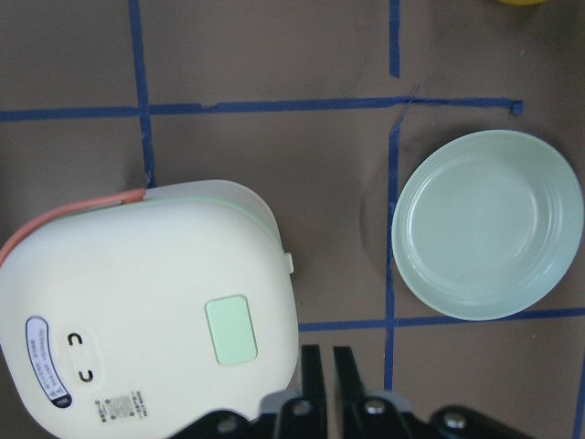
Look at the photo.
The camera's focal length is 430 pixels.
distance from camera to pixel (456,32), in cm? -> About 38.5 centimeters.
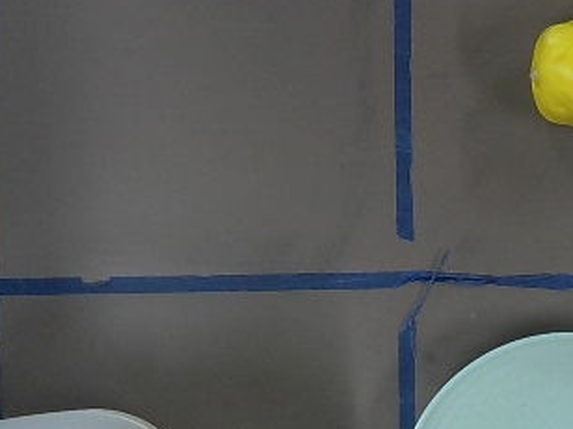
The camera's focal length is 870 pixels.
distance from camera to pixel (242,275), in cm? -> About 48.9 centimeters.
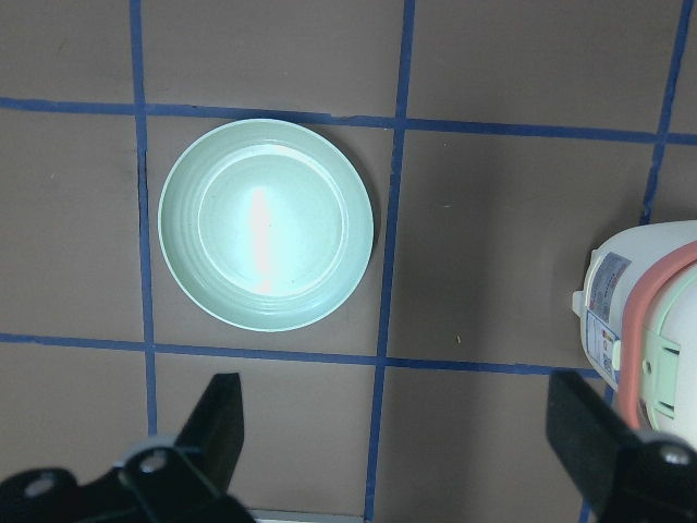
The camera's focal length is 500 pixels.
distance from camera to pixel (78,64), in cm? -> About 46.5 centimeters.
